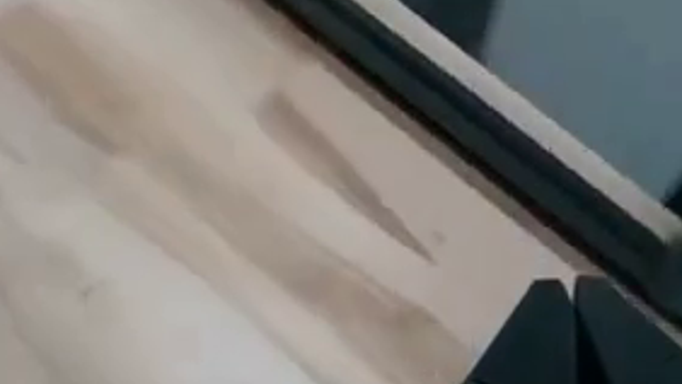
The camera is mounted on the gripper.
Guess how far the spot at (397, 228) is from the lens.
[A] 184 mm
[B] 337 mm
-> [B] 337 mm
I want to know how far the spot at (264, 47) is from the camera.
[A] 378 mm
[B] 193 mm
[C] 740 mm
-> [A] 378 mm
Work out how far the spot at (160, 247) is from the camera's viewpoint.
[A] 166 mm
[B] 335 mm
[C] 82 mm
[D] 41 mm
-> [B] 335 mm
